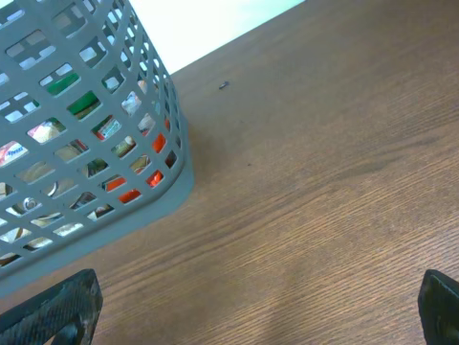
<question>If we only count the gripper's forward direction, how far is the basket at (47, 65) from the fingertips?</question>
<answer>14.5 centimetres</answer>
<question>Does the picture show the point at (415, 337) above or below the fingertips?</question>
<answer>below</answer>
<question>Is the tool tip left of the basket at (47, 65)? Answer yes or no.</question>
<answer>no</answer>
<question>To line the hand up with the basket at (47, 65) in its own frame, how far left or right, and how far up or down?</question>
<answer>14.6 centimetres to the left, then 5.0 centimetres up</answer>
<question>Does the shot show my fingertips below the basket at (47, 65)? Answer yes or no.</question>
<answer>yes</answer>
